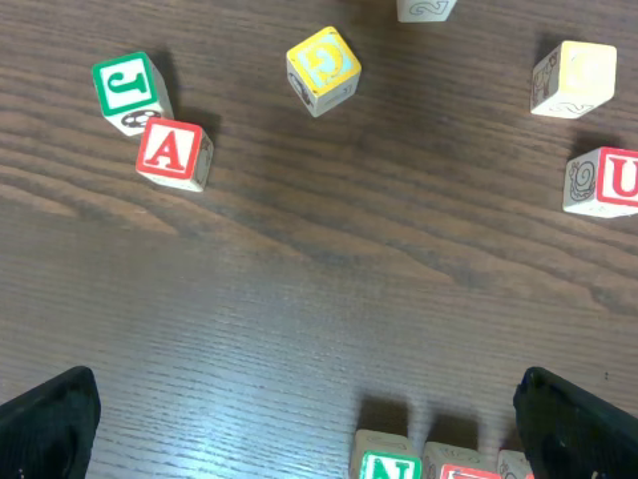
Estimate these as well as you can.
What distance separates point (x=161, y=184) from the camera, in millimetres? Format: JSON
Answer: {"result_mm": 249}
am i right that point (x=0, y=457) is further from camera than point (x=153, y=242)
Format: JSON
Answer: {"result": false}
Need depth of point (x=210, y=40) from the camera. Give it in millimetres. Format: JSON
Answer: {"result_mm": 258}
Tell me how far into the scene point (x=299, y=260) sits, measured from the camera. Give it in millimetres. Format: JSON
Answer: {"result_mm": 249}
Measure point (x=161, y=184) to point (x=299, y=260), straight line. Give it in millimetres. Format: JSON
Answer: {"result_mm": 92}
